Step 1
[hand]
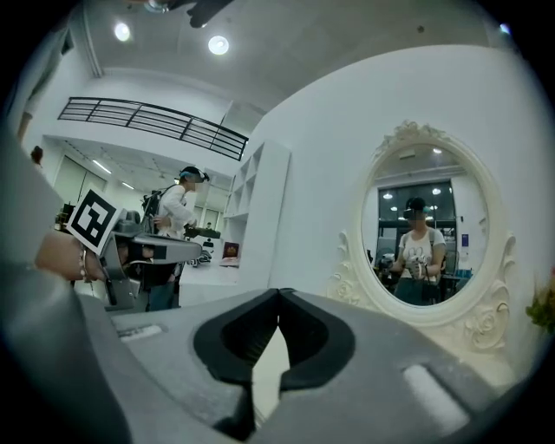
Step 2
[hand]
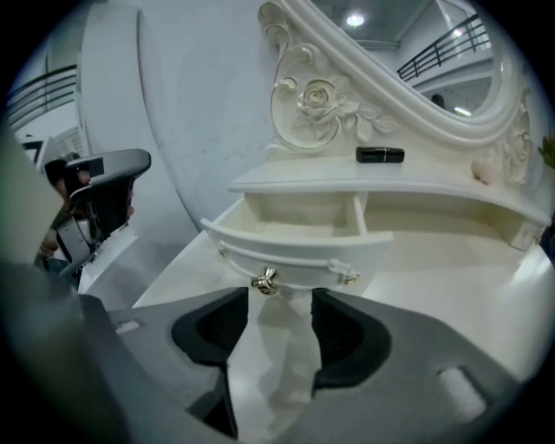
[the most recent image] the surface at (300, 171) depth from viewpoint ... 163 millimetres.
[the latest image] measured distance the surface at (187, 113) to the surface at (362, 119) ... 451 millimetres.
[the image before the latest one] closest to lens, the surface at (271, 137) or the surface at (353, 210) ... The surface at (353, 210).
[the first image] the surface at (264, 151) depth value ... 948 millimetres.
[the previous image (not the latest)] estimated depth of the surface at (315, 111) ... 934 millimetres.
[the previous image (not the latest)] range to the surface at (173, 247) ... 149 millimetres.
